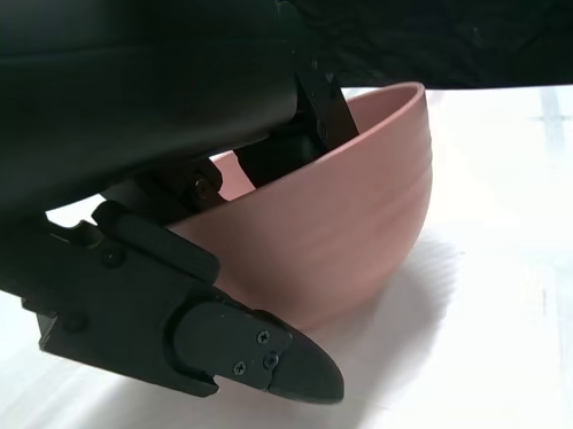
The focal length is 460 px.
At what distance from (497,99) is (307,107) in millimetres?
342

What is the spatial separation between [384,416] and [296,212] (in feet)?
0.230

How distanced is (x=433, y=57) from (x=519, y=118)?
1.430ft

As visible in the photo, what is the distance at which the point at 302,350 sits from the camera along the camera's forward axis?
0.109m

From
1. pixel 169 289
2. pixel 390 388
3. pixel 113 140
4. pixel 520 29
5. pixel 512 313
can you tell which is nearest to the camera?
pixel 113 140

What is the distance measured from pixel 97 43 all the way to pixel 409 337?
0.456 feet

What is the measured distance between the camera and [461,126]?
1.149 ft

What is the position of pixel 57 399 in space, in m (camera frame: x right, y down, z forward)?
(-0.083, 0.067, 0.164)

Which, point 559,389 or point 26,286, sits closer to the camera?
point 26,286

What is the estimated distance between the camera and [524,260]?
0.190 m

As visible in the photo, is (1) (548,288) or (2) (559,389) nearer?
(2) (559,389)

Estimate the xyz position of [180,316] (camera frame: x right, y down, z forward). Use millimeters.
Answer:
(-21, 20, 91)

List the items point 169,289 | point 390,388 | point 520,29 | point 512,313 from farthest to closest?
point 520,29
point 512,313
point 390,388
point 169,289

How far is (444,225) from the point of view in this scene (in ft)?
0.747

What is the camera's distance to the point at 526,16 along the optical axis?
66.3 centimetres

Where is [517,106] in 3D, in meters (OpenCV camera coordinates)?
(0.191, -0.090, 0.371)

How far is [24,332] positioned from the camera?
20.6 cm

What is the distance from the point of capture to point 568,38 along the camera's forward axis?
65.2 cm

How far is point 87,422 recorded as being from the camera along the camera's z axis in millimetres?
152

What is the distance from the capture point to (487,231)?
0.215 m

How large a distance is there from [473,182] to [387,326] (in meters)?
0.133

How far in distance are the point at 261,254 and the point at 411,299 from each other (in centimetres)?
9.0

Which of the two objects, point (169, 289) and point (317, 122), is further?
point (317, 122)
